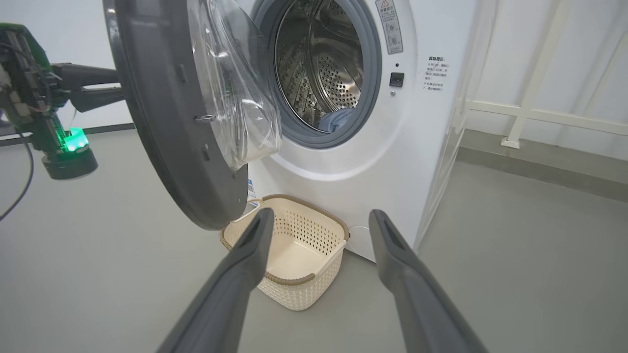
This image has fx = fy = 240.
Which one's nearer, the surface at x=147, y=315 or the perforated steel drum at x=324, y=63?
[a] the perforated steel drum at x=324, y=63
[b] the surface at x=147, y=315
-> b
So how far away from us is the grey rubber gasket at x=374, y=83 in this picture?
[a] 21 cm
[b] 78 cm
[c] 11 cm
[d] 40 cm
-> d
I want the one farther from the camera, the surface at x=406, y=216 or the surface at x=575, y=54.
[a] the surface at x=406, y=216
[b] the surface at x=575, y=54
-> b
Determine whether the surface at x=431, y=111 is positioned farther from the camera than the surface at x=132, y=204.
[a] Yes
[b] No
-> b
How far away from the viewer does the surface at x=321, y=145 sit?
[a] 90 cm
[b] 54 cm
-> b
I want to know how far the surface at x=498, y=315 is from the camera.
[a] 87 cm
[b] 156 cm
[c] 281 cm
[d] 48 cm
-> d
